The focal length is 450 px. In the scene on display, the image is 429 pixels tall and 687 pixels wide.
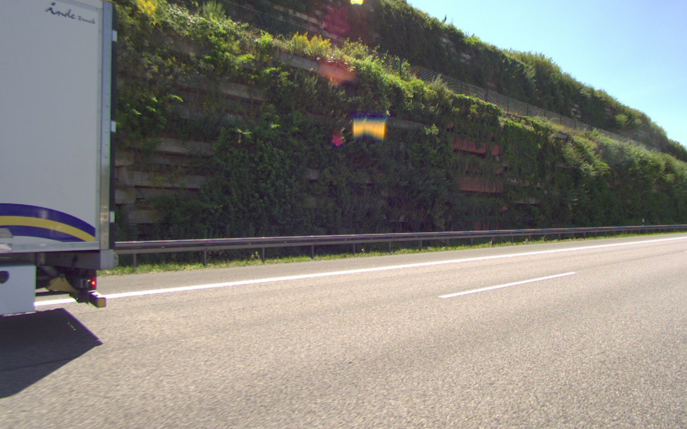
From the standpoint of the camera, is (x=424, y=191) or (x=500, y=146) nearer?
(x=424, y=191)

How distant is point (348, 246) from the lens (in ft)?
61.3

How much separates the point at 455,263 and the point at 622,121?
58694 mm

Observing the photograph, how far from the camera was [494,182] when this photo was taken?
96.4 ft

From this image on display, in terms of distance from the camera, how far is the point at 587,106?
55432mm

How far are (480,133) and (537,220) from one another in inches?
294

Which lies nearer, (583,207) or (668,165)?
(583,207)

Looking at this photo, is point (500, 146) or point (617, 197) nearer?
point (500, 146)

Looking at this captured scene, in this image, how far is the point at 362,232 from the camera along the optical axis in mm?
20216

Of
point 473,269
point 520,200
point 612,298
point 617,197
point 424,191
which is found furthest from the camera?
point 617,197

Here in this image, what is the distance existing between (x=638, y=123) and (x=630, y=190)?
27.4 m

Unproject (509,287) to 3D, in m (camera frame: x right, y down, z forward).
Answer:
(3.39, 1.43, 9.15)

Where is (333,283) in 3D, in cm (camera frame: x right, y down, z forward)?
(-20, 142, 957)

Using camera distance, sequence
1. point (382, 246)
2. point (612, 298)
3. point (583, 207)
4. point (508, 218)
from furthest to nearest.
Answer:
point (583, 207)
point (508, 218)
point (382, 246)
point (612, 298)

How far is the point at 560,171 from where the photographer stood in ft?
118

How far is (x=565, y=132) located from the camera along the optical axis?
125 feet

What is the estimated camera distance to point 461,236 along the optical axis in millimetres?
25565

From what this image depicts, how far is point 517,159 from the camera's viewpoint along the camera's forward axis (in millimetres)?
31682

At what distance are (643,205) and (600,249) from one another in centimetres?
3245

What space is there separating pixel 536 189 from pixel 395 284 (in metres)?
26.9

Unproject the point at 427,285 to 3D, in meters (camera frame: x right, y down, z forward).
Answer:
(1.75, 1.42, 9.30)

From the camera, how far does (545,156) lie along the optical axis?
113 feet

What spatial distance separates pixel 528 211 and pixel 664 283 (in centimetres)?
2247
